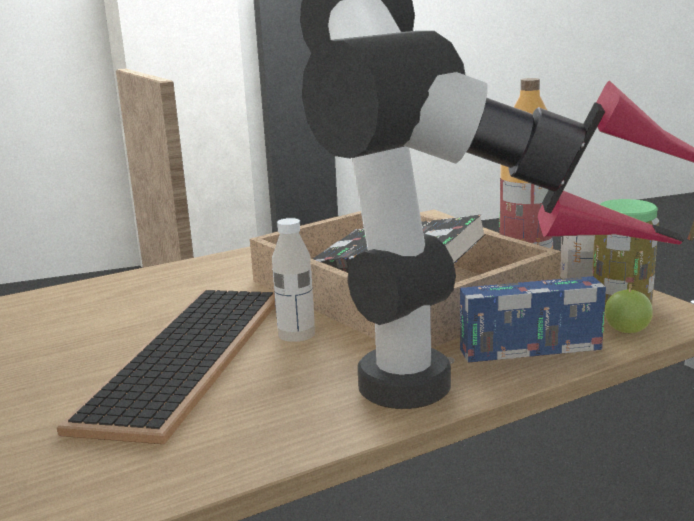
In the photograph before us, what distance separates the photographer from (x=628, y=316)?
1098mm

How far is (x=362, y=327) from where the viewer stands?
116.8 cm

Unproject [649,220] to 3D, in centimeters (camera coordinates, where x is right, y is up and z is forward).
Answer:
(41.9, 5.5, 114.8)

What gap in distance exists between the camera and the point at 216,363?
3.503 feet

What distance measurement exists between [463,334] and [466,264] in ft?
1.08

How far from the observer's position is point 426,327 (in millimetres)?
963

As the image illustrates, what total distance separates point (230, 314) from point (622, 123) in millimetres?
739

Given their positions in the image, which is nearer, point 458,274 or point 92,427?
point 92,427

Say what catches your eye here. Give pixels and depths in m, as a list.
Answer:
- bottle (293, 284): 1.127 m
- keyboard (171, 370): 1.048 m
- box (531, 318): 1.056 m

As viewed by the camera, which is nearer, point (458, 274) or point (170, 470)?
point (170, 470)

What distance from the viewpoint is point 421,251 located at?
93.8 cm

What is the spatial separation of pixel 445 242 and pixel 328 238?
0.31 metres

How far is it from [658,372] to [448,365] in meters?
2.01

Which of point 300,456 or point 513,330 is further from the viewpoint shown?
point 513,330

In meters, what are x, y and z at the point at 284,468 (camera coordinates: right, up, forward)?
(-0.064, -0.214, 0.854)

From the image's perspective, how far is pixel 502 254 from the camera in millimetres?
1317

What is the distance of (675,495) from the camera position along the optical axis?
6.935 ft

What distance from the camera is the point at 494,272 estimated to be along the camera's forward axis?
3.817 ft
